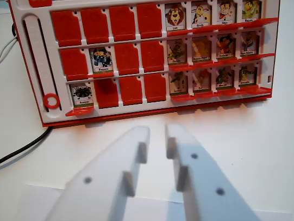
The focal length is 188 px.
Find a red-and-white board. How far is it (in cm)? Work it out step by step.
Location: (34, 68)
Edge pixels: (23, 56), (275, 56)
Size in pixels = 275 − 23 = 252 px
Physical size ≈ 30.8 cm
Depth = focal length × physical size / size in pixels = 188 × 30.8 / 252 = 23.0 cm
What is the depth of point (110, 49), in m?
0.223
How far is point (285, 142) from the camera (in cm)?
23.7
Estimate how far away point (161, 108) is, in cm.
25.4
